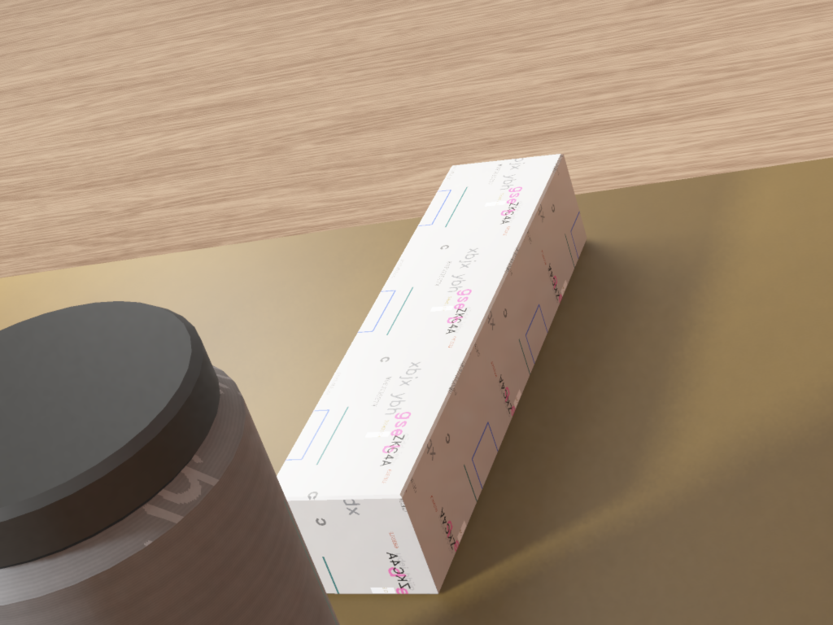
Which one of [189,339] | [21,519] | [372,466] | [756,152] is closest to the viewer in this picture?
[21,519]

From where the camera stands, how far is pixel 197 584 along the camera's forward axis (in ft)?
1.190

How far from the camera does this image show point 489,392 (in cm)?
55.7

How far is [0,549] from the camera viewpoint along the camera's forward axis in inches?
13.63

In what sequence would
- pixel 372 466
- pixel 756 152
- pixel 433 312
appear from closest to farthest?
pixel 372 466
pixel 433 312
pixel 756 152

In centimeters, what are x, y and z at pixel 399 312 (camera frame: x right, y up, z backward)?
(-0.6, 0.0, -57.7)

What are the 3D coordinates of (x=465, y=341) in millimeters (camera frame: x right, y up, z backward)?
(16, -9, -550)

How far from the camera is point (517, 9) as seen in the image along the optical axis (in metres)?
2.641

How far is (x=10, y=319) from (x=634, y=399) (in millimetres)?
317

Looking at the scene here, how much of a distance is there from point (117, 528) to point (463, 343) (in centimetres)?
21.5

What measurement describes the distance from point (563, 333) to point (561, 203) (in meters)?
0.055

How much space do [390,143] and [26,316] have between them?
64.51 inches

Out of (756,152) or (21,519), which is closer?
(21,519)

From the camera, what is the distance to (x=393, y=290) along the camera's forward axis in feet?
1.940

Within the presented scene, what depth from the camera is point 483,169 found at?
0.649 metres

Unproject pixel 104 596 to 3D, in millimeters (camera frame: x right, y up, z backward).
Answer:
(-65, -59, -352)

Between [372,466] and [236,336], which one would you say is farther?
[236,336]

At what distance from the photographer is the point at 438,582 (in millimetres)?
510

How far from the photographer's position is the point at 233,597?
1.218 feet

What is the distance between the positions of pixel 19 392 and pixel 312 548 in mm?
155

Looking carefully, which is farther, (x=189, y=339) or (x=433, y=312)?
(x=433, y=312)

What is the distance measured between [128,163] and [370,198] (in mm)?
517

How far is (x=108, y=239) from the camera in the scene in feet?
7.777
